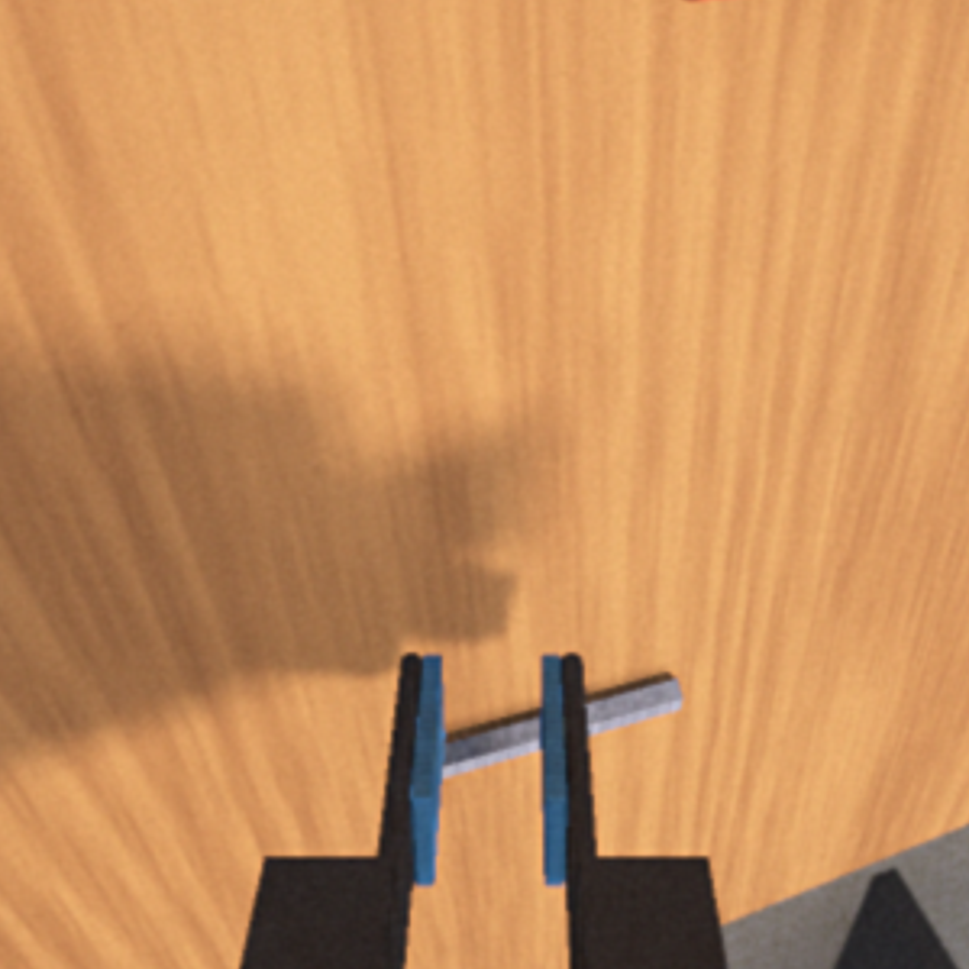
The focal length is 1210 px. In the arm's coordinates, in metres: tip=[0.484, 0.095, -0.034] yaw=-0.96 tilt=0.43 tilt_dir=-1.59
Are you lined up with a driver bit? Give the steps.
Driver bit: pixel (524, 721)
Spot straight below the gripper: (464, 625)
Offset right in the picture ≈ 0.008 m
Offset up in the picture ≈ -0.024 m
Picture right, in the arm's axes = (cos(yaw), sin(yaw)) = (cos(-0.96), sin(-0.96)) = (0.574, -0.819)
Picture up, in the arm's axes = (-sin(yaw), cos(yaw)) = (0.819, 0.574)
Move = offset right * picture right + offset up * picture up = 0.008 * (0.574, -0.819) + (-0.024) * (0.819, 0.574) = (-0.015, -0.020) m
New position = tip + move = (0.484, 0.095) + (-0.015, -0.020) = (0.469, 0.075) m
Distance to move = sqrt((-0.015)^2 + (-0.020)^2) = 0.025 m
Lined up (within 0.02 m)? 0.025 >= 0.02, so no
